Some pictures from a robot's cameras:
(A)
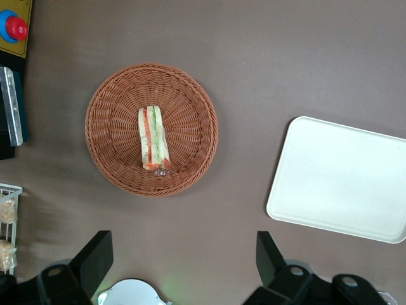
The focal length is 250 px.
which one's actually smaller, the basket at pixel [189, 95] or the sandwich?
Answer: the sandwich
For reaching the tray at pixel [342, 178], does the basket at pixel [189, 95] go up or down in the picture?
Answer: down
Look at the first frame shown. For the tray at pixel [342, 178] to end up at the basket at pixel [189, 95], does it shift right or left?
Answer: left
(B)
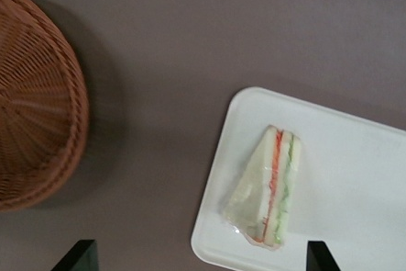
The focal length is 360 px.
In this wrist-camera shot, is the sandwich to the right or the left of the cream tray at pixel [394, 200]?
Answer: left
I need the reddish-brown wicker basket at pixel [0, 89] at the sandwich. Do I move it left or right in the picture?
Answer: right
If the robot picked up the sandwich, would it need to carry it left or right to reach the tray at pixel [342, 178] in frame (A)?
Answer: right
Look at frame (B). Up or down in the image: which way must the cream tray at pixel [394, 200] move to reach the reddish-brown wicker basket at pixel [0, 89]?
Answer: up
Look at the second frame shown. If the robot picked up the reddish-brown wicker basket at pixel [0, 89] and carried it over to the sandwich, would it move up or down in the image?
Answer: down
